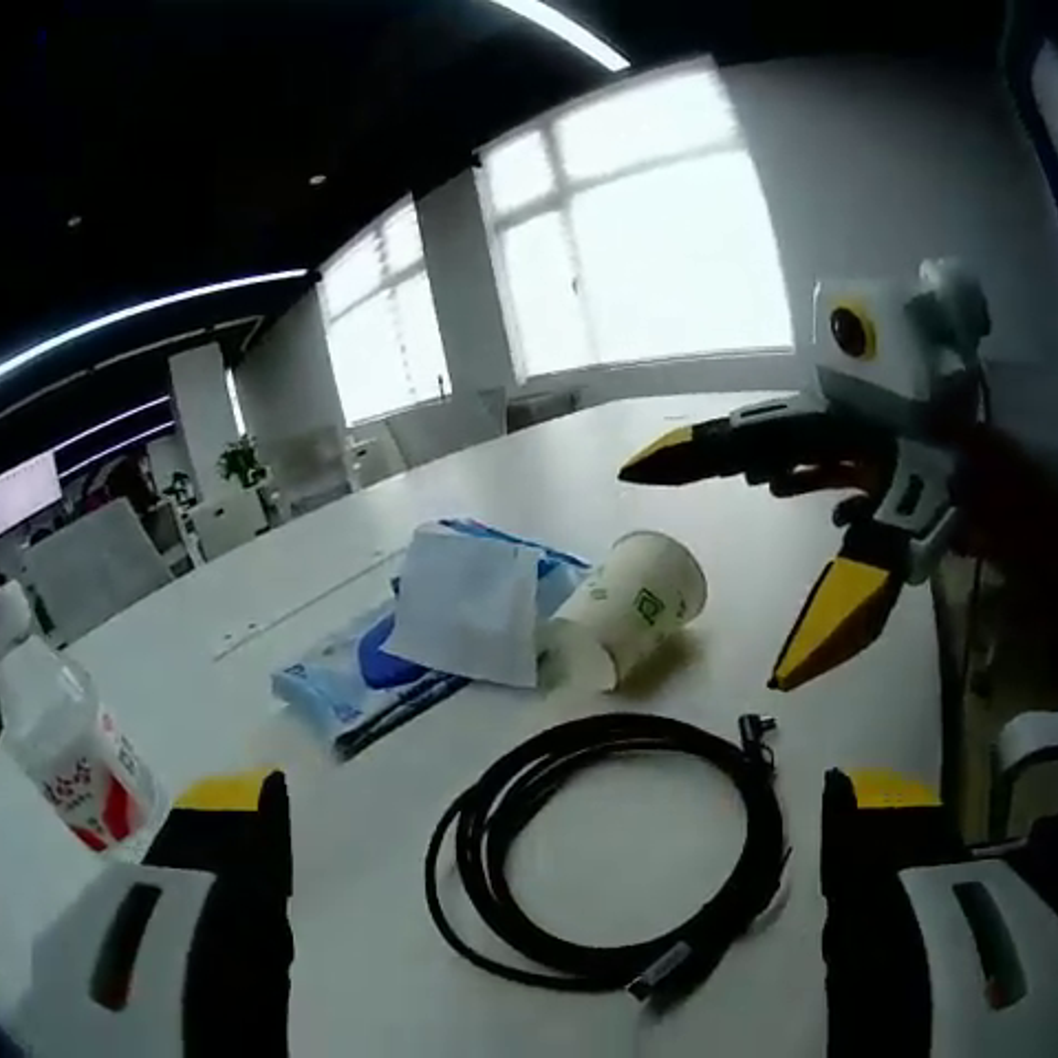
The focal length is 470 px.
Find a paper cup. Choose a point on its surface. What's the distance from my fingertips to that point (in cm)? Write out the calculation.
Where the fingertips would meet: at (560, 735), depth ≈ 12.4 cm
Paper cup: at (646, 589), depth ≈ 25.5 cm
Forward = object depth − fingertip depth = 25.5 − 12.4 = 13.1 cm
Right of the fingertips ≈ 4.6 cm
Down from the fingertips ≈ -3.2 cm
Total distance = √(forward² + right² + down²) = √(13.1² + 4.6² + (-3.2)²) = 14.2 cm
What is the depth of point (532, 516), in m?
0.596
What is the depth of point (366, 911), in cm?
14.1
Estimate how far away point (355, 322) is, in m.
3.774
